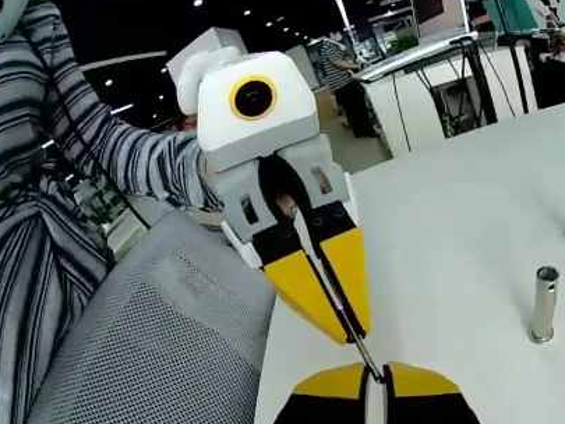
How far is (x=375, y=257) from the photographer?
30.4 centimetres

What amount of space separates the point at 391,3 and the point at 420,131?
3508 millimetres

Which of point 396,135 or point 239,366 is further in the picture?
point 396,135

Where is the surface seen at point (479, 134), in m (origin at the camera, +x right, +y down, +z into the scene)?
(0.340, -0.148, 0.430)

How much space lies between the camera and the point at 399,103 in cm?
183.7

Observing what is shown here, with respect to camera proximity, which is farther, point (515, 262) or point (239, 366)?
point (239, 366)

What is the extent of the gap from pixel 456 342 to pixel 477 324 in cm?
2.2

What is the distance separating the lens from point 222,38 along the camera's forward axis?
386.5 cm

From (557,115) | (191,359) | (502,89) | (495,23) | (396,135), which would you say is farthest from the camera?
(396,135)

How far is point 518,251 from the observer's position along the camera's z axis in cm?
19.6

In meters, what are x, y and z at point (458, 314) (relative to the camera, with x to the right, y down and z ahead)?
(0.131, 0.079, 0.187)

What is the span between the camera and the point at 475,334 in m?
0.164

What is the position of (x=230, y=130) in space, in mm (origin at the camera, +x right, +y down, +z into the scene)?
(-33, -49, 173)

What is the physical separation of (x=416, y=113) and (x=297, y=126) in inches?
77.73

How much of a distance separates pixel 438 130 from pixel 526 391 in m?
2.067

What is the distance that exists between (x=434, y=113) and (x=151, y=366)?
6.859 ft

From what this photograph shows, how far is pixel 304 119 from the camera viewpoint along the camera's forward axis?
0.596 feet

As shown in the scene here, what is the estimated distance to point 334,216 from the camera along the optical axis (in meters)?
0.147

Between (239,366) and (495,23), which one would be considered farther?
(495,23)

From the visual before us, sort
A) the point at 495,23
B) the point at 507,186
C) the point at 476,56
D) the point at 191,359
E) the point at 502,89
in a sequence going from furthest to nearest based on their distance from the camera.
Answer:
the point at 502,89
the point at 495,23
the point at 476,56
the point at 507,186
the point at 191,359

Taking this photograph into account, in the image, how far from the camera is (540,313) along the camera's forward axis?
0.115m

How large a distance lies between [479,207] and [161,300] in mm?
358

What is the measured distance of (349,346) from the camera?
0.728 ft
